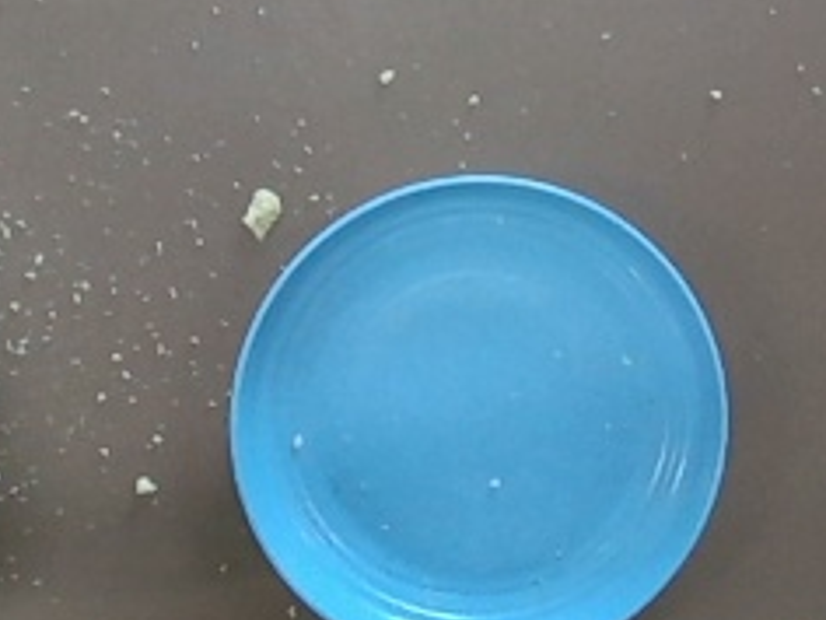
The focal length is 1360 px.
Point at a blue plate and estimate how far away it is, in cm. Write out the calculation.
Pixel: (477, 387)
Edge pixels: (232, 422), (726, 422)
Span in pixels = 726 − 232 = 494 px
Real span ≈ 19.7 cm
Depth = focal length × real span ÷ span in pixels = 1360 × 19.7 ÷ 494 = 54.2 cm
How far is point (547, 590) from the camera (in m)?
0.554
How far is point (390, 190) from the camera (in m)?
0.560
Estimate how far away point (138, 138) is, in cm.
55.5
